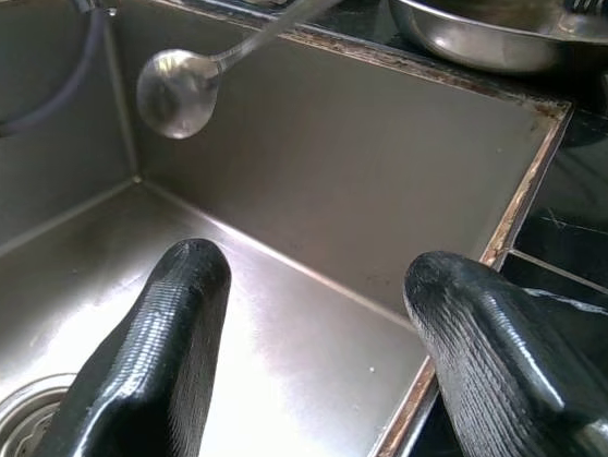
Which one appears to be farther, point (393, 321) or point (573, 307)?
point (393, 321)

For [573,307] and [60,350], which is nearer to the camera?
[573,307]

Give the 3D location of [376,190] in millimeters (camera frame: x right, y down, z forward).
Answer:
(58, -32, 361)

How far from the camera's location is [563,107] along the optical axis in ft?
0.816

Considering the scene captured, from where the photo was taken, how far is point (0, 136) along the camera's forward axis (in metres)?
0.393

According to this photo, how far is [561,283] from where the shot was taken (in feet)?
0.475

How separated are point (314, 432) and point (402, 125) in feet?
0.806

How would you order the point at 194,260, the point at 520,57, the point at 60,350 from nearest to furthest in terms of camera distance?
the point at 194,260 → the point at 520,57 → the point at 60,350

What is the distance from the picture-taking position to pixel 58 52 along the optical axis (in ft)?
1.339

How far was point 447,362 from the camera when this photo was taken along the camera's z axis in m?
0.084

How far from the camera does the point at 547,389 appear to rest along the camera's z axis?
0.058 m

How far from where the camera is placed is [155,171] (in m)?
0.513

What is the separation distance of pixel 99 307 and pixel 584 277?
15.81 inches

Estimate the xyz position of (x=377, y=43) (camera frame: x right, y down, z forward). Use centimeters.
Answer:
(4.9, -12.5, 30.1)

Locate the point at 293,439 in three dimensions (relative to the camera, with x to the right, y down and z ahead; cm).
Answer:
(-0.8, 16.6, 34.4)

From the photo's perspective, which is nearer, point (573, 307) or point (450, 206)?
point (573, 307)

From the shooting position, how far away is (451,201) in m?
0.329

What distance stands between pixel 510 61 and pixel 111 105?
0.394m

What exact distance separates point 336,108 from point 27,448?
0.352m

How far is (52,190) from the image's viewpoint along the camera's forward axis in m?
0.462

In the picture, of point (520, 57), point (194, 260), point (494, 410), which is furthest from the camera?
point (520, 57)

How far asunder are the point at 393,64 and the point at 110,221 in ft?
1.170

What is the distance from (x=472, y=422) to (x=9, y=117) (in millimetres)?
457
